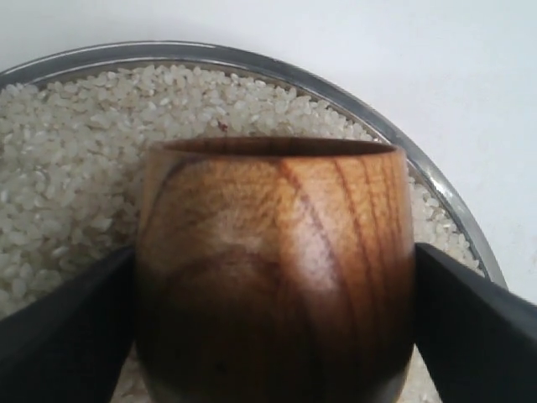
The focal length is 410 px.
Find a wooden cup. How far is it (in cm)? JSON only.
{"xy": [278, 269], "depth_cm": 7.7}
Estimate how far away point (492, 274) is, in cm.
15.1
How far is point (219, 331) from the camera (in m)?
0.079
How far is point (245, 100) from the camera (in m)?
0.154
